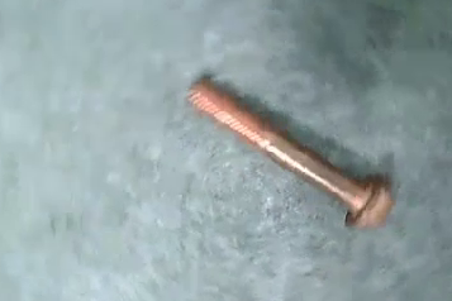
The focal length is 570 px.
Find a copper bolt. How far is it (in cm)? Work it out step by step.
Location: (293, 157)
Edge pixels: (188, 100), (387, 211)
Size in the image = √((387 - 188)² + (211 - 100)²) = 228 px
Actual size ≈ 7.7 cm
Distance = focal length · actual size / size in the image = 570 · 7.7 / 228 = 19.2 cm
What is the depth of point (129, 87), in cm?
18.3
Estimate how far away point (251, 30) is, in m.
0.18
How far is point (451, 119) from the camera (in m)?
0.19
